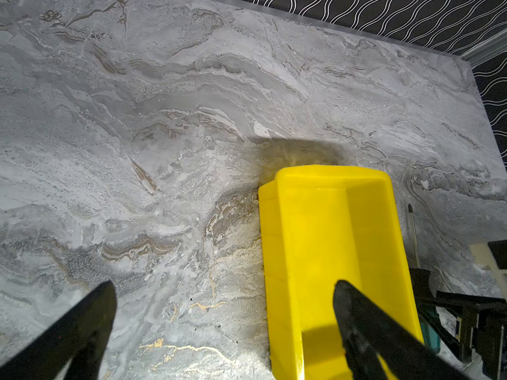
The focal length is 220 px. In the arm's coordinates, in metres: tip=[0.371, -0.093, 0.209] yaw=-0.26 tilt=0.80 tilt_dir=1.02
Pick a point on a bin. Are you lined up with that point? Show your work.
Bin: pixel (324, 228)
Where the gripper would land if lowered vertically: (180, 262)
Error right in the picture ≈ 0.215 m
Error up in the picture ≈ 0.040 m
Picture right, in the arm's axes = (cos(yaw), sin(yaw)) = (cos(-0.26), sin(-0.26)) = (0.966, -0.257)
Picture up, in the arm's axes = (-sin(yaw), cos(yaw)) = (0.257, 0.966)
Move = error right · picture right + error up · picture up = 0.215 · (0.966, -0.257) + 0.040 · (0.257, 0.966) = (0.218, -0.017) m
New position = tip + move = (0.371, -0.093) + (0.218, -0.017) = (0.589, -0.110) m
Distance to move = √(0.218² + (-0.017)²) = 0.219 m
Lined up (within 0.02 m)? 0.219 ≥ 0.02, so no
